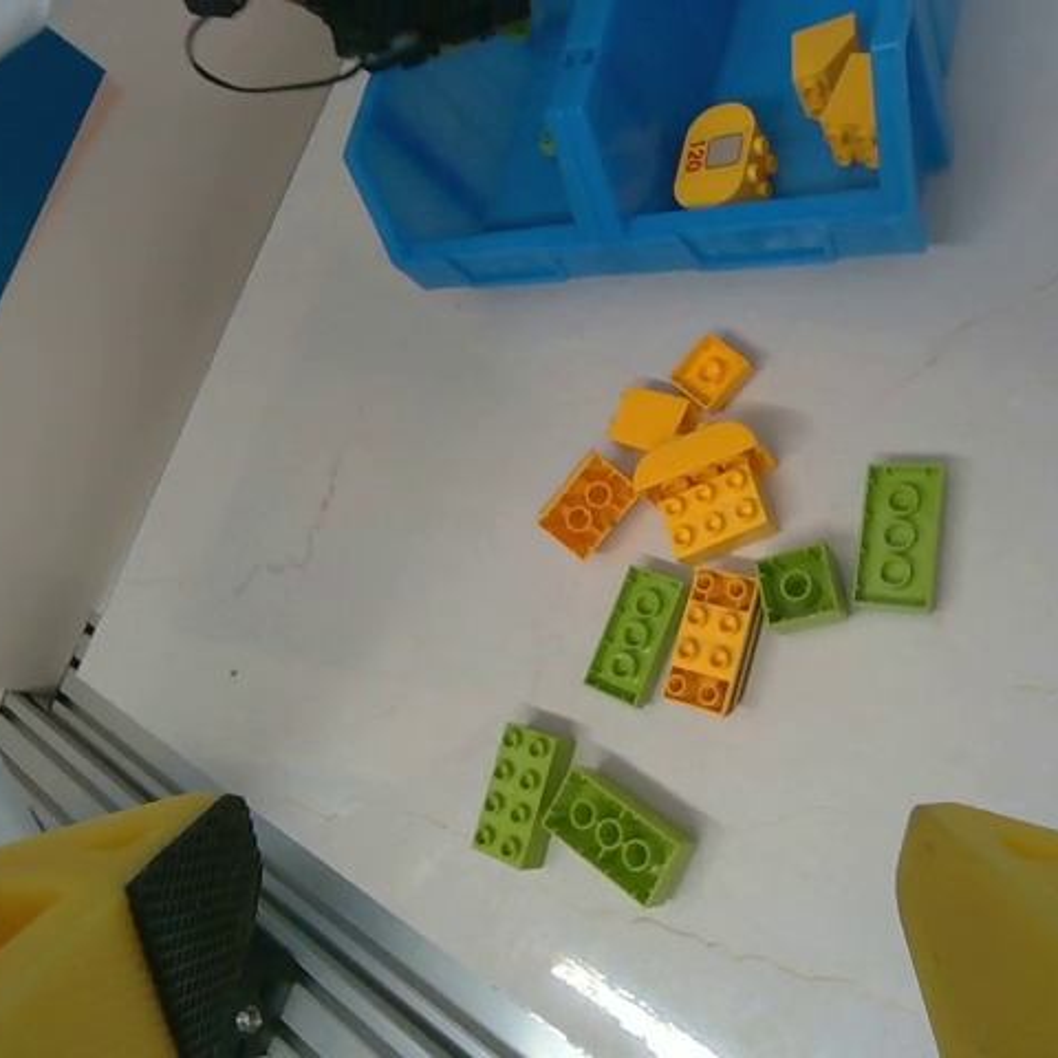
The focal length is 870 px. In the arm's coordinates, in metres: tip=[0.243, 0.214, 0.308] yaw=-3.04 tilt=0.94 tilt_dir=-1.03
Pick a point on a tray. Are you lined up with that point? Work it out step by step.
Tray: pixel (655, 239)
Going straight down, the gripper lands at: (954, 846)
Offset right in the picture ≈ -0.093 m
Offset up in the picture ≈ 0.282 m
Picture right, in the arm's axes = (cos(yaw), sin(yaw)) = (cos(-3.04), sin(-3.04)) = (-0.995, -0.101)
Picture up, in the arm's axes = (-sin(yaw), cos(yaw)) = (0.101, -0.995)
Move = offset right × picture right + offset up × picture up = -0.093 × (-0.995, -0.101) + 0.282 × (0.101, -0.995) = (0.121, -0.271) m
Goal = tip + move = (0.243, 0.214) + (0.121, -0.271) = (0.364, -0.057) m
Length of the move = √(0.121² + (-0.271)²) = 0.297 m
Lined up (within 0.02 m)? 0.297 ≥ 0.02, so no
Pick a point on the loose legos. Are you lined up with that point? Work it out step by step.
Loose legos: pixel (710, 530)
Going straight down, the gripper lands at: (954, 846)
Offset right in the picture ≈ -0.084 m
Offset up in the picture ≈ 0.138 m
Picture right, in the arm's axes = (cos(yaw), sin(yaw)) = (cos(-3.04), sin(-3.04)) = (-0.995, -0.101)
Picture up, in the arm's axes = (-sin(yaw), cos(yaw)) = (0.101, -0.995)
Move = offset right × picture right + offset up × picture up = -0.084 × (-0.995, -0.101) + 0.138 × (0.101, -0.995) = (0.098, -0.129) m
Goal = tip + move = (0.243, 0.214) + (0.098, -0.129) = (0.341, 0.085) m
Length of the move = √(0.098² + (-0.129)²) = 0.162 m
Lined up (within 0.02 m)? 0.162 ≥ 0.02, so no
